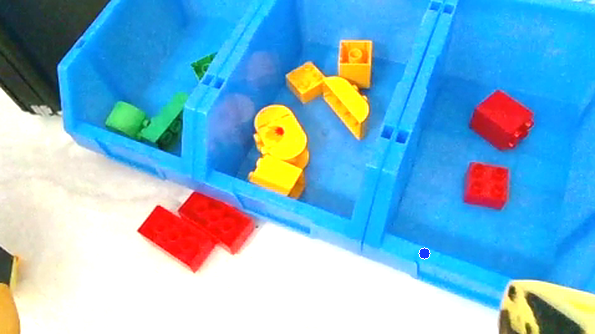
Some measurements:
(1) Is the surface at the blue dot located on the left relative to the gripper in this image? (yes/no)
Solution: No.
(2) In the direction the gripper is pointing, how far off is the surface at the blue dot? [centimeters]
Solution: 21.0 cm.
